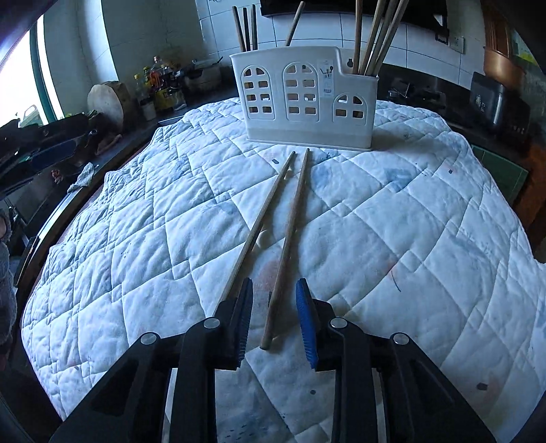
Q: For the log: distance between the white quilted cloth at (x=410, y=239) and the white utensil holder at (x=307, y=102)?
A: 20.1cm
Q: How far away from the viewer does the white quilted cloth at (x=410, y=239) sit?
A: 15.6cm
Q: Find the depth of the spot at pixel (x=419, y=247).
A: 14.8cm
Q: How far away from the viewer does the white utensil holder at (x=307, y=102) sit?
A: 23.0cm
